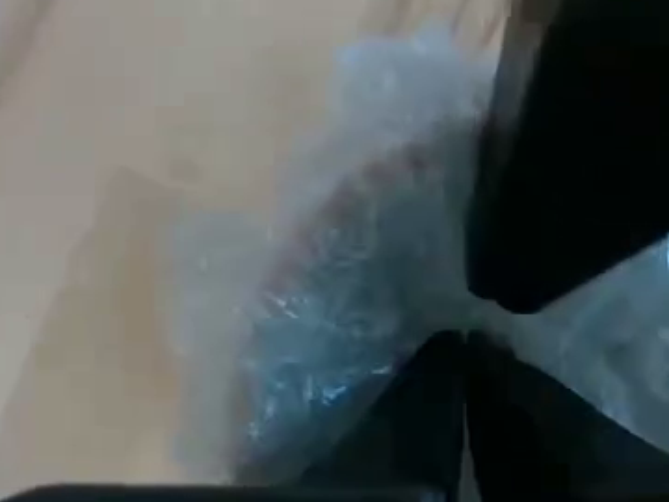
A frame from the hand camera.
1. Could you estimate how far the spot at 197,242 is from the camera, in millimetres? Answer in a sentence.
The spot at 197,242 appears at a camera distance of 152mm.
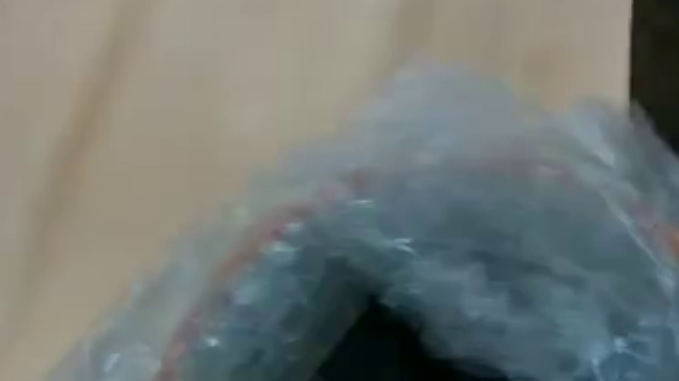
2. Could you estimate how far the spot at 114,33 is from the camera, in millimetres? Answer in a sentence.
The spot at 114,33 appears at a camera distance of 169mm.
